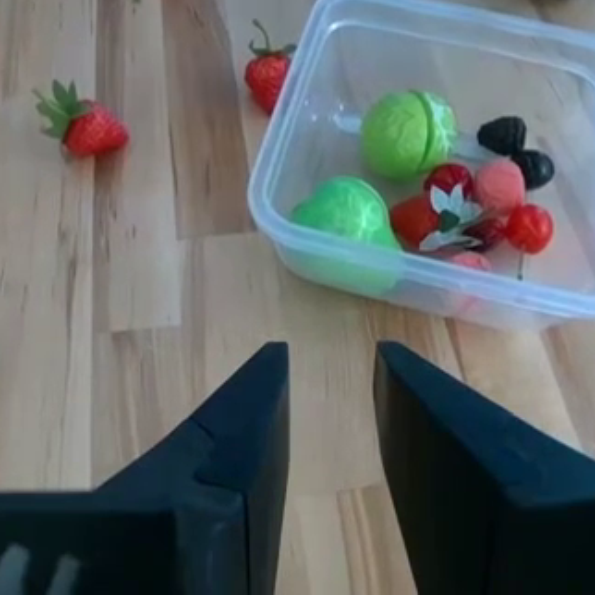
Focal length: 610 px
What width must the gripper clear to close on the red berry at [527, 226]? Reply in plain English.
Measured across, the red berry at [527, 226] comes to 2.2 centimetres.

